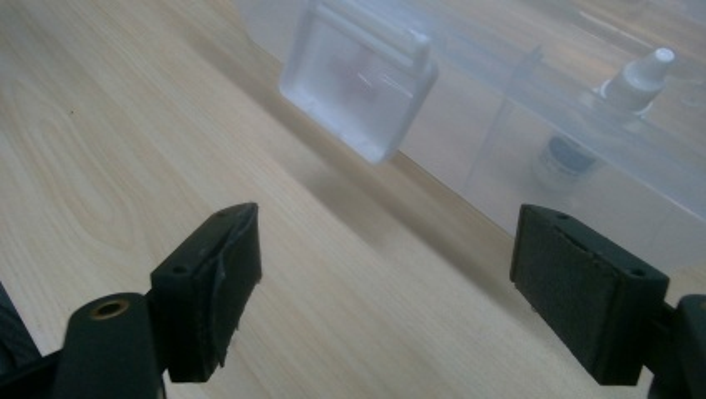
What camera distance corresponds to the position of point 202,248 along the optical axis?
0.073 m

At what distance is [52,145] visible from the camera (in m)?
0.238

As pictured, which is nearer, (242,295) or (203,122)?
(242,295)

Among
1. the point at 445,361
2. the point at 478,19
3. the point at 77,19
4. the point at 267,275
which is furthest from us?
the point at 77,19

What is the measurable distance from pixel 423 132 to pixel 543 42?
117mm

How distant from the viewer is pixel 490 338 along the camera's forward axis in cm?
17.3

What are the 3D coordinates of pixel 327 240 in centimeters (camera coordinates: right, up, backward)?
(-1.4, -2.2, -19.8)

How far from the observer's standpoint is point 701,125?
0.705 ft

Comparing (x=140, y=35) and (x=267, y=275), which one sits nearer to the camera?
(x=267, y=275)

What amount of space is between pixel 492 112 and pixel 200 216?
0.551 feet

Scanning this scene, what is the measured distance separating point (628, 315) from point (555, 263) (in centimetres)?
1.8

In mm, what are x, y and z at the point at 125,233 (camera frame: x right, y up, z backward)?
(-131, -20, -208)

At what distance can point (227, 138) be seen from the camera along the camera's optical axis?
0.758 ft

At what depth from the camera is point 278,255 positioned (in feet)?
0.645

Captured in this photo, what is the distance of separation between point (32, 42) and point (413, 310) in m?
0.344

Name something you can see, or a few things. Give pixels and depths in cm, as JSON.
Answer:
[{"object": "latch", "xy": [362, 85], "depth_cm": 15.5}, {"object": "bottle", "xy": [638, 78], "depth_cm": 14.1}]

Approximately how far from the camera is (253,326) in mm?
182

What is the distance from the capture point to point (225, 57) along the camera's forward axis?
0.261 metres
